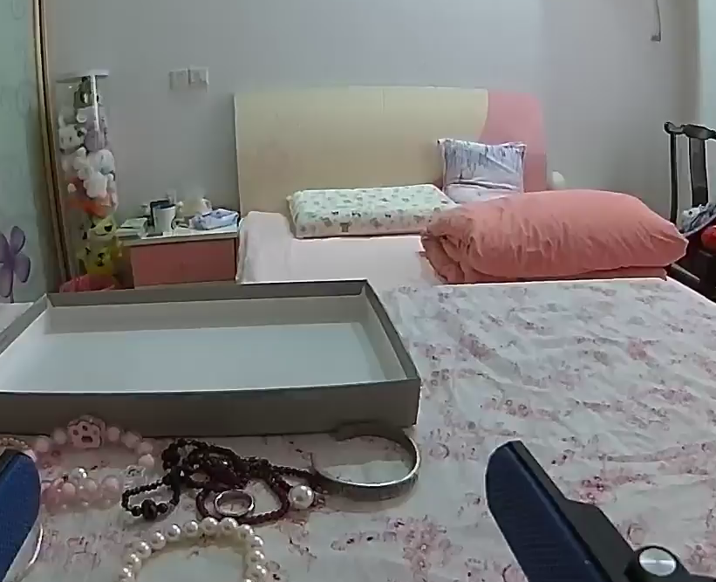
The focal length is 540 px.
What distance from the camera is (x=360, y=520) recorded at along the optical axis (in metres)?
0.258

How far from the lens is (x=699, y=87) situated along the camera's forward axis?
258.4cm

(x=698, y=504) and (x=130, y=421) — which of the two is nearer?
(x=698, y=504)

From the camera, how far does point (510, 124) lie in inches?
96.31

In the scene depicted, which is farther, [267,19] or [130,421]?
[267,19]

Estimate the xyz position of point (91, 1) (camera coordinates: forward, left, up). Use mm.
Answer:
(1977, 1159, 1344)

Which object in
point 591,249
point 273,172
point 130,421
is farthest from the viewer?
point 273,172

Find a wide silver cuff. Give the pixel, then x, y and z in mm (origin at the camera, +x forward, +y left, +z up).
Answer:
(375, 476), at (293, -12, -105)

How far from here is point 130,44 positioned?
208.2 cm

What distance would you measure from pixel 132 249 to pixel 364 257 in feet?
3.177

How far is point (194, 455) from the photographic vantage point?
0.295 meters

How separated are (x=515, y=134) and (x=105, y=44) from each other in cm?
196.2

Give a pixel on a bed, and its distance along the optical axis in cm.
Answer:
(345, 259), 174.9 cm

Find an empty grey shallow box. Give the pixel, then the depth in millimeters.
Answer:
(179, 407), 310 millimeters

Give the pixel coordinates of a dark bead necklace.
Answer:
(214, 472)

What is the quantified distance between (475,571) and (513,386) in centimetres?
18.9

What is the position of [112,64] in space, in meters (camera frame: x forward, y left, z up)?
(2.090, 1.071, 1.039)

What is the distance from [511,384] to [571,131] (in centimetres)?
258.5

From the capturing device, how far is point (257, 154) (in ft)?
7.473

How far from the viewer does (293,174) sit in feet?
7.641

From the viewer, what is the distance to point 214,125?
2270 mm
